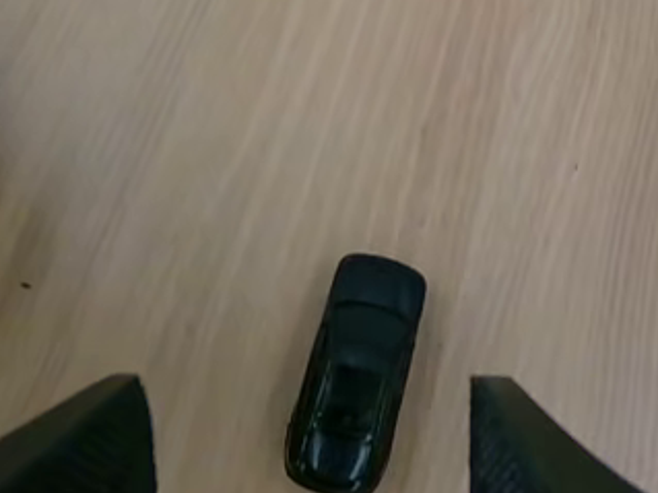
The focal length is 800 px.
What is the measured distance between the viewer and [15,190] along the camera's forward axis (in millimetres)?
252

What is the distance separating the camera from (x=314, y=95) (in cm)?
26.7

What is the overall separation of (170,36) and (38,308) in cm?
9.9

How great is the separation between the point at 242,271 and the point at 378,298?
0.146 ft

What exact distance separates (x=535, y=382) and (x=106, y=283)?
5.17 inches

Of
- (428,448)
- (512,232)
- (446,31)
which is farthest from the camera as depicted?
(446,31)

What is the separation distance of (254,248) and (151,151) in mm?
46

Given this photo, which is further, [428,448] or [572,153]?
[572,153]

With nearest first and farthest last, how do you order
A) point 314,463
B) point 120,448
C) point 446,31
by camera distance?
point 120,448 < point 314,463 < point 446,31

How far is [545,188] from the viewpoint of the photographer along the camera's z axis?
261mm

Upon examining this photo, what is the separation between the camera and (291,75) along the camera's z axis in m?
0.269

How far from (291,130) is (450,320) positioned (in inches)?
3.16

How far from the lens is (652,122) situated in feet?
0.887

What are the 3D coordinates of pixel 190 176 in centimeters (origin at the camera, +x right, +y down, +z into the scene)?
(-4.3, -2.2, 25.6)

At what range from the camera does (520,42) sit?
0.278 meters

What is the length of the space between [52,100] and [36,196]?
0.110 feet

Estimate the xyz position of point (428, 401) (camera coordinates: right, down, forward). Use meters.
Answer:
(0.030, 0.045, 0.237)

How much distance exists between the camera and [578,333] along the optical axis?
24.5 centimetres

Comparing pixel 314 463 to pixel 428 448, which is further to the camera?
pixel 428 448

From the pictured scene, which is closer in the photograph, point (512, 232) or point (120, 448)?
point (120, 448)

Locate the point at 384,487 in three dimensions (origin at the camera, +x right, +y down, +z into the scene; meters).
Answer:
(0.016, 0.068, 0.230)

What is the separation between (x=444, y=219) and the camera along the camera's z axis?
255 millimetres

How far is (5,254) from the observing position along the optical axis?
24.5 cm
